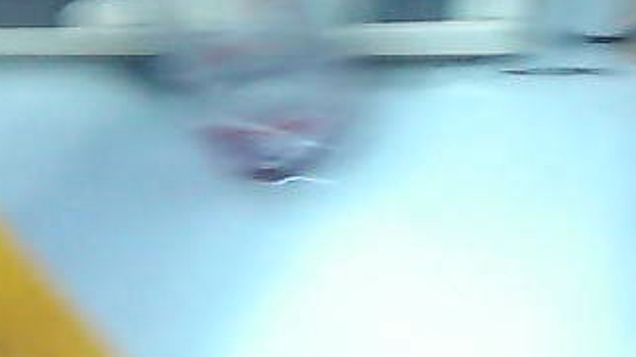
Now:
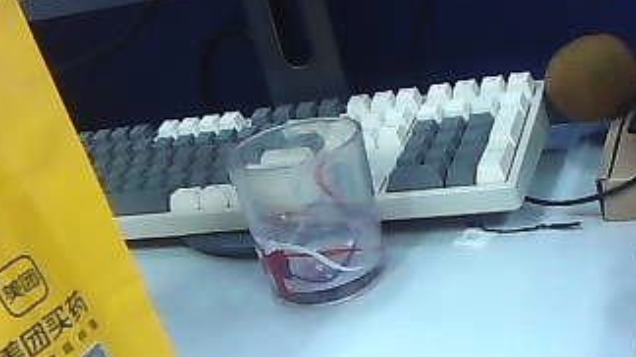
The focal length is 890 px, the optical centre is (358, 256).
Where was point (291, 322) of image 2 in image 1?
[237, 207]
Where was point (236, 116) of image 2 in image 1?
out of view
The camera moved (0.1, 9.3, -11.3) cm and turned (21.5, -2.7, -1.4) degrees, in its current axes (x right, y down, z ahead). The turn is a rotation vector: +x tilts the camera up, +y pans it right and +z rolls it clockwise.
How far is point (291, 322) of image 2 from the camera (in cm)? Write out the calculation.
Same point in image 1: (237, 207)
Lens distortion: small
Without the rotation = (237, 207) rotated by (-21.5, 2.7, 1.4) degrees = (272, 548)
Parallax in y = 548 - 322 = 226 px
Pixels from centre = 548 - 256 = 292 px
Depth = (focal length * move down - pixels from centre * move ahead) / parallax = (890 * 9.3 - 292 * (-11.3)) / 226 = (8277 - (-3299.6)) / 226 = 11576.6 / 226 = 51.2 cm
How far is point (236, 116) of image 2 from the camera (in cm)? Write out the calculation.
Same point in image 1: out of view, so can't triangulate
Estimated depth ~ 70.5 cm
